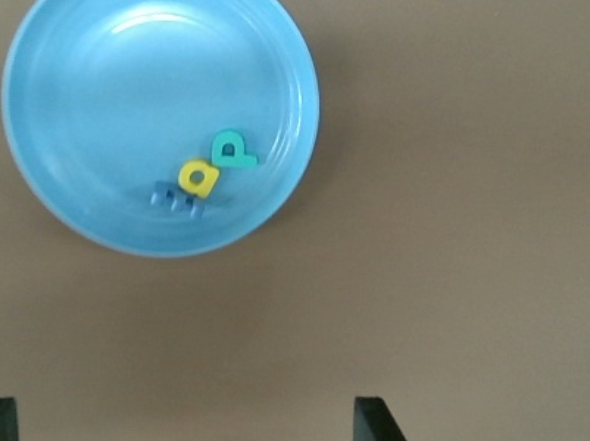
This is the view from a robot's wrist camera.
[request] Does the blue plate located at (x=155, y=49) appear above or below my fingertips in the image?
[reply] above
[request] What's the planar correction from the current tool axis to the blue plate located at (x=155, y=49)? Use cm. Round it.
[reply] left: 3 cm / up: 14 cm
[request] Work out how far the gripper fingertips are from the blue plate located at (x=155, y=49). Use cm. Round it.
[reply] around 25 cm
